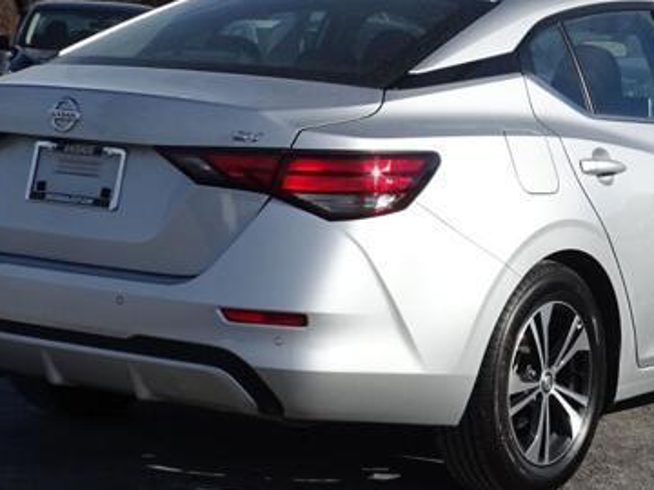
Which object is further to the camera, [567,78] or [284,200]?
[567,78]

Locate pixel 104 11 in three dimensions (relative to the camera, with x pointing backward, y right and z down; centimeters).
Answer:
(-1668, -225, -236)

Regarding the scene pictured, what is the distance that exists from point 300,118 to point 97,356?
2.74ft

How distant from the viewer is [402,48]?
4.80 metres

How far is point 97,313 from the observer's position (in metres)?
4.37

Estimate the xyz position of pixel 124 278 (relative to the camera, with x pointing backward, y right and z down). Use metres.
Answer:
(-4.37, -0.53, 0.09)

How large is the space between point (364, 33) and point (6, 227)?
1216mm

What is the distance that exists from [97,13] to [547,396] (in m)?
12.5

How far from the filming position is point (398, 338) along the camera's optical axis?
4.30 metres

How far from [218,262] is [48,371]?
2.10 feet

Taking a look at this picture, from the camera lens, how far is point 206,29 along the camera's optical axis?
17.1 feet

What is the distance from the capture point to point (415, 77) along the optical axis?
182 inches

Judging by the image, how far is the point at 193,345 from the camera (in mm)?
4273

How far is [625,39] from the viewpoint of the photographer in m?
5.47

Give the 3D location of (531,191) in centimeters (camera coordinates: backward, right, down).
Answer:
(-463, 58, -15)

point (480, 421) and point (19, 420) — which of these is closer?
point (480, 421)

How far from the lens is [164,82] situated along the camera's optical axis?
461 cm

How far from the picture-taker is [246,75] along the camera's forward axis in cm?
472

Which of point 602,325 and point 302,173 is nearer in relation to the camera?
point 302,173

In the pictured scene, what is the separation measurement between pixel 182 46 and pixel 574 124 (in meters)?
1.23

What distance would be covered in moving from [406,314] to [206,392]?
0.56 meters
